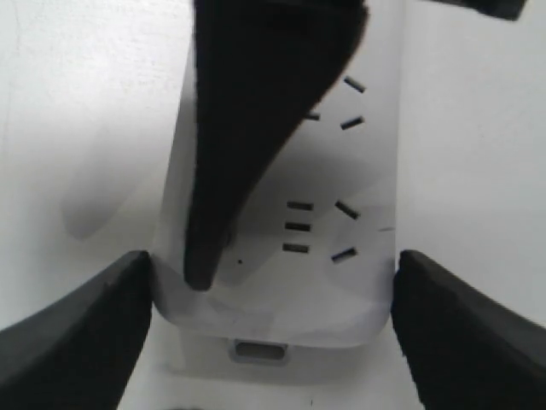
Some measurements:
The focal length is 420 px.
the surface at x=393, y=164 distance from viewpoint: 13.3 cm
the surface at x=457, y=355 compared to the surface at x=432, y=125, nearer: The surface at x=457, y=355
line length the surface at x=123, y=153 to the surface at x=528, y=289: 15.8 cm
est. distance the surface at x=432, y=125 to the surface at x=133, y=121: 11.9 cm
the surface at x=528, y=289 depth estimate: 15.5 cm
